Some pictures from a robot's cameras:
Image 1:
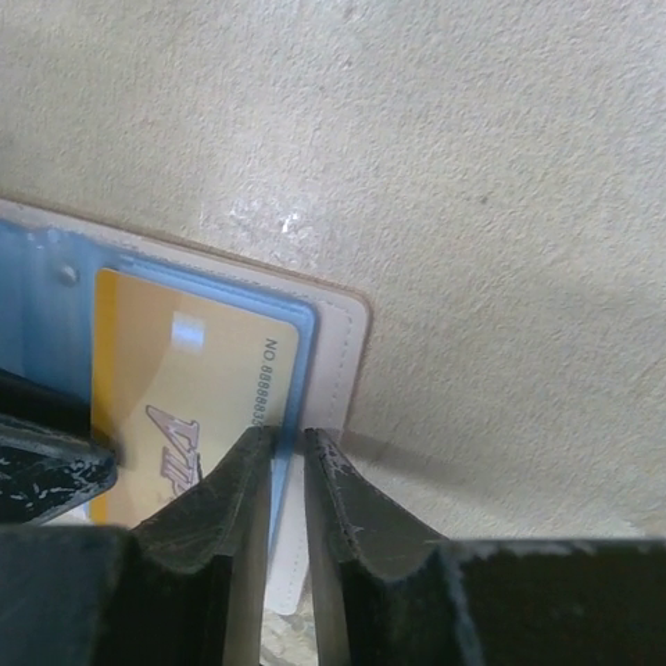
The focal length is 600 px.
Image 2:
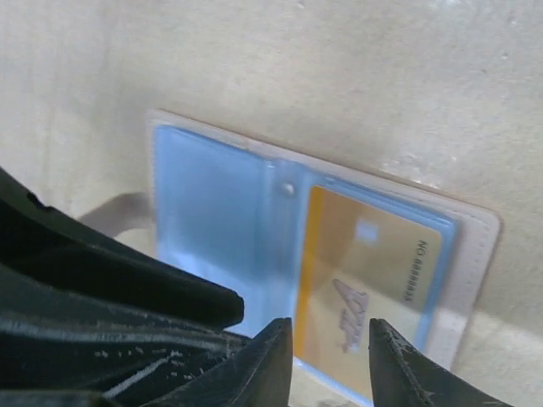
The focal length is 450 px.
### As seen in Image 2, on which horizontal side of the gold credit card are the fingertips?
left

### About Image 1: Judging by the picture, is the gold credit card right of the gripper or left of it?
left

